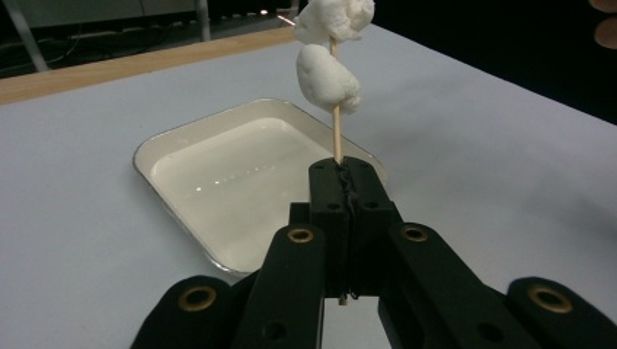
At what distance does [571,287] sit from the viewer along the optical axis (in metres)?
0.212

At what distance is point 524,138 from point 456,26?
635 millimetres

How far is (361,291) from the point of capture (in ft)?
0.274

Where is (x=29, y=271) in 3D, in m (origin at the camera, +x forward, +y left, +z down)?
(0.178, 0.158, 0.055)

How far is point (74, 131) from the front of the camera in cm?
26.9

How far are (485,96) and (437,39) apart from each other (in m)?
0.580

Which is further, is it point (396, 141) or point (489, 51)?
point (489, 51)

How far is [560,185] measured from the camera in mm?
291

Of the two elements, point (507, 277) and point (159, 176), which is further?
point (159, 176)

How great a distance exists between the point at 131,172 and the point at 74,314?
11.0 centimetres

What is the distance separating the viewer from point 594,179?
30.3 centimetres

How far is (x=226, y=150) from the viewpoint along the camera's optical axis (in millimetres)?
271

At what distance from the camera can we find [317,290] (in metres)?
0.057

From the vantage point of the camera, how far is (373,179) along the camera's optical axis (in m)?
0.094

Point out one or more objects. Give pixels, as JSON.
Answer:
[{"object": "thin wooden skewer", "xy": [336, 134]}]

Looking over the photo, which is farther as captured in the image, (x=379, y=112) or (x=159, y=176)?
(x=379, y=112)

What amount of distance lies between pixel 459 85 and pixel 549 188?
0.193m

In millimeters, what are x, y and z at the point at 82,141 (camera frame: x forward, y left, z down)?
(261, 188, -28)
